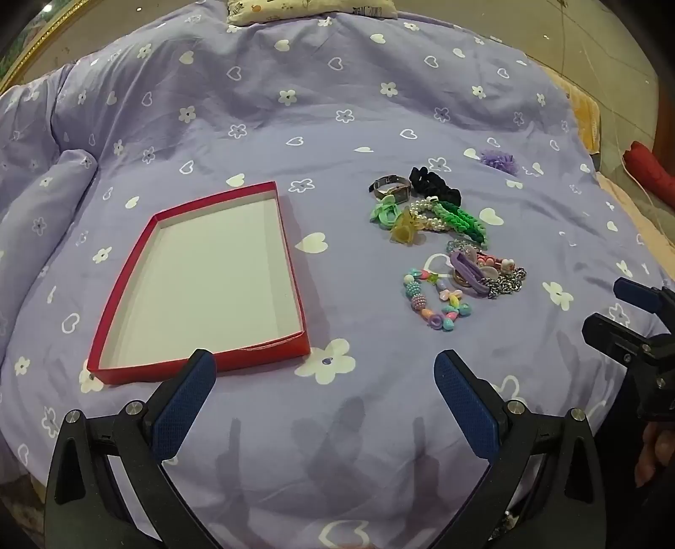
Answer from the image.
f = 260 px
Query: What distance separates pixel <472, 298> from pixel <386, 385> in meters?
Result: 0.118m.
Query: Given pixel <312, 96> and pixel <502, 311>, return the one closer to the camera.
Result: Pixel <502, 311>.
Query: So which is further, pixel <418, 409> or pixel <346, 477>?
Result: Pixel <418, 409>.
